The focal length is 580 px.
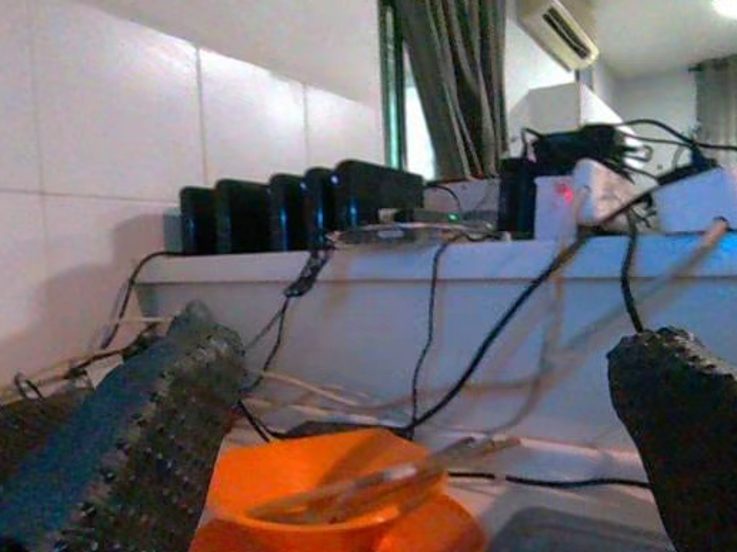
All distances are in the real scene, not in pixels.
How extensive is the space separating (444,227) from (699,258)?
0.752 ft

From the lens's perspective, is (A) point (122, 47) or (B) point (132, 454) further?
(A) point (122, 47)

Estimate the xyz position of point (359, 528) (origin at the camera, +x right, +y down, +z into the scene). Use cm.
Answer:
(-0.6, 16.7, 37.4)

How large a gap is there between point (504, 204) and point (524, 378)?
18.8cm

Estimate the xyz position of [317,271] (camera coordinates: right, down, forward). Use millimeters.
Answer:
(-50, -4, 570)

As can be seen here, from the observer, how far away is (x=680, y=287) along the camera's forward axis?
1.505 ft

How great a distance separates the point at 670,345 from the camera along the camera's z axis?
0.285ft

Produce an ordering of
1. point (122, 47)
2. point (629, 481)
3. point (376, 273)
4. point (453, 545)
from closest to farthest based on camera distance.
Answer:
point (453, 545)
point (629, 481)
point (376, 273)
point (122, 47)

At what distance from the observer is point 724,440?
72 mm

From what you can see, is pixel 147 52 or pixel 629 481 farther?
pixel 147 52

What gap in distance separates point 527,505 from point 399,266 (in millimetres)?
267

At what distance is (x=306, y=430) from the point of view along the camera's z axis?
0.647 metres

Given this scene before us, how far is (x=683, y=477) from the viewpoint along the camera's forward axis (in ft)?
0.263

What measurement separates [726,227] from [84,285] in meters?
0.799

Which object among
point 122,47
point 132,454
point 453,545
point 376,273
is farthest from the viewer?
point 122,47

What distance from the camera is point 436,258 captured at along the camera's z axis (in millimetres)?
576

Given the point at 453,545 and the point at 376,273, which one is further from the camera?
the point at 376,273

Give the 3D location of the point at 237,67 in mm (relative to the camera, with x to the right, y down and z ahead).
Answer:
(-239, -381, 1064)

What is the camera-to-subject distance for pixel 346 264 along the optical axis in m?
0.656

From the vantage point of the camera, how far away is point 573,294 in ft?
1.658

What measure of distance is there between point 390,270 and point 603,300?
223mm

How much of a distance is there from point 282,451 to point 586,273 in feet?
1.032

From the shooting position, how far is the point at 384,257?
0.621 metres
